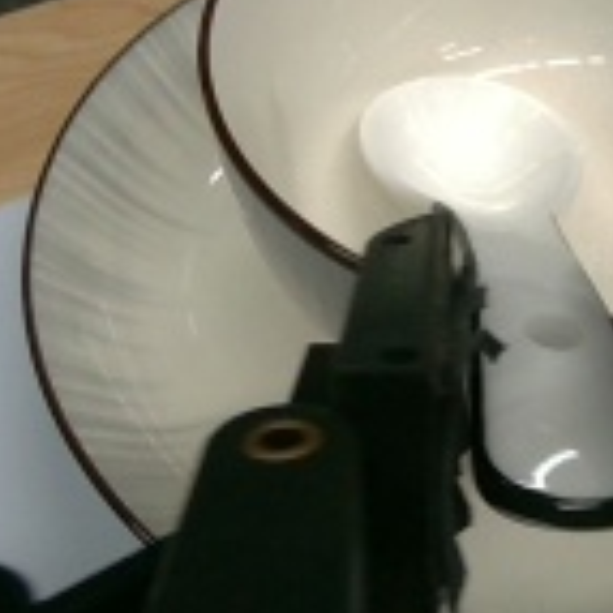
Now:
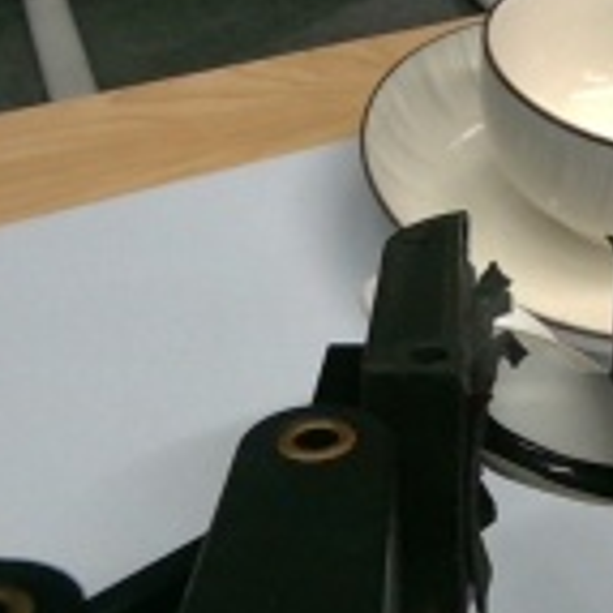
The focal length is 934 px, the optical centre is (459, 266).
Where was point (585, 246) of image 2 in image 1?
hidden
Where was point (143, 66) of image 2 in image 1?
out of view
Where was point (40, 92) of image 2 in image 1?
out of view
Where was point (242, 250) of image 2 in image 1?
out of view
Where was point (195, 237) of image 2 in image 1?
out of view
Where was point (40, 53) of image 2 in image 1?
out of view
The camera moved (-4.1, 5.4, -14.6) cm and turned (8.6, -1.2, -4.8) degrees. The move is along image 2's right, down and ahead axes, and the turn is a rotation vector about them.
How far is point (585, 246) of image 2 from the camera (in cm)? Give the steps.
In image 1: hidden, so can't triangulate
Estimated depth ≈ 31.9 cm
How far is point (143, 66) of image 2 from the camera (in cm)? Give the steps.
In image 1: out of view, so can't triangulate
Estimated depth ≈ 151.9 cm
